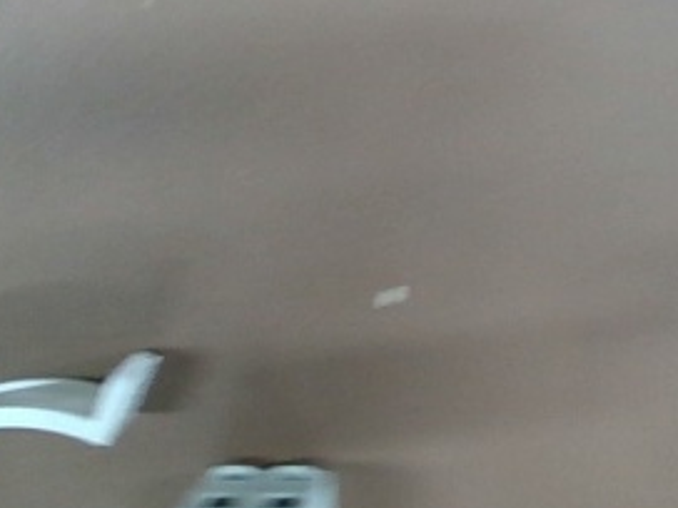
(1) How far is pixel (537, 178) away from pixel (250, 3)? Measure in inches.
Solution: They're about 3.5 inches apart.
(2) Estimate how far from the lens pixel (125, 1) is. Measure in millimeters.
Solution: Looks like 264 millimeters.
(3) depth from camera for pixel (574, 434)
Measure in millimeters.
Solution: It's about 279 millimeters away.
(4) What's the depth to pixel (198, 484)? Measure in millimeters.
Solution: It's roughly 302 millimeters from the lens.
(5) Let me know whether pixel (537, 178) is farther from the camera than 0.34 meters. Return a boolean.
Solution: false
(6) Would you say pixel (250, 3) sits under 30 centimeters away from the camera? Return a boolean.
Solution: true
